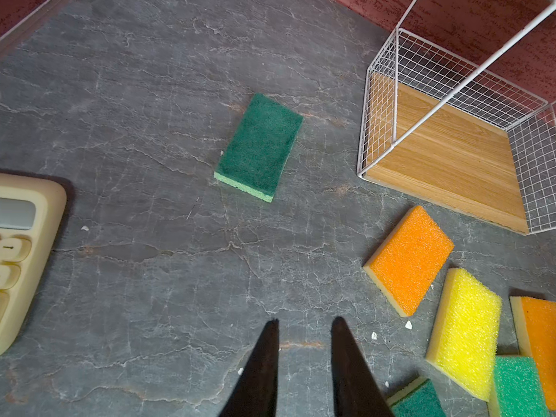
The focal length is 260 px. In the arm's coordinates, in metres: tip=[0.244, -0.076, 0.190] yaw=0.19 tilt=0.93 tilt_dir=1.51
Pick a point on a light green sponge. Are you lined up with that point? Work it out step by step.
Light green sponge: pixel (516, 396)
Where the gripper would land if lowered straight down: (243, 319)
Gap right in the picture ≈ 0.311 m
Gap up in the picture ≈ -0.080 m
Picture right, in the arm's axes = (cos(yaw), sin(yaw)) = (cos(0.19), sin(0.19)) = (0.982, 0.189)
Picture up, in the arm's axes = (-sin(yaw), cos(yaw)) = (-0.189, 0.982)
Move = gap right × picture right + gap up × picture up = 0.311 × (0.982, 0.189) + (-0.080) × (-0.189, 0.982) = (0.321, -0.020) m
New position = tip + move = (0.244, -0.076) + (0.321, -0.020) = (0.565, -0.096) m
Length of the move = √(0.321² + (-0.020)²) = 0.322 m
Lined up (within 0.02 m)? 0.322 ≥ 0.02, so no
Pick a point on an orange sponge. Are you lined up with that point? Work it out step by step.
Orange sponge: pixel (404, 265)
Where the gripper would land if lowered straight down: (243, 319)
Gap right in the picture ≈ 0.181 m
Gap up in the picture ≈ 0.051 m
Picture right, in the arm's axes = (cos(yaw), sin(yaw)) = (cos(0.19), sin(0.19)) = (0.982, 0.189)
Picture up, in the arm's axes = (-sin(yaw), cos(yaw)) = (-0.189, 0.982)
Move = gap right × picture right + gap up × picture up = 0.181 × (0.982, 0.189) + 0.051 × (-0.189, 0.982) = (0.168, 0.084) m
New position = tip + move = (0.244, -0.076) + (0.168, 0.084) = (0.412, 0.008) m
Length of the move = √(0.168² + 0.084²) = 0.188 m
Lined up (within 0.02 m)? 0.188 ≥ 0.02, so no
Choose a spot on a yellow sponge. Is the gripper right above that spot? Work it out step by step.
Yellow sponge: pixel (463, 344)
Where the gripper would land if lowered straight down: (243, 319)
Gap right in the picture ≈ 0.245 m
Gap up in the picture ≈ -0.028 m
Picture right, in the arm's axes = (cos(yaw), sin(yaw)) = (cos(0.19), sin(0.19)) = (0.982, 0.189)
Picture up, in the arm's axes = (-sin(yaw), cos(yaw)) = (-0.189, 0.982)
Move = gap right × picture right + gap up × picture up = 0.245 × (0.982, 0.189) + (-0.028) × (-0.189, 0.982) = (0.246, 0.019) m
New position = tip + move = (0.244, -0.076) + (0.246, 0.019) = (0.490, -0.057) m
Length of the move = √(0.246² + 0.019²) = 0.247 m
Lined up (within 0.02 m)? 0.247 ≥ 0.02, so no
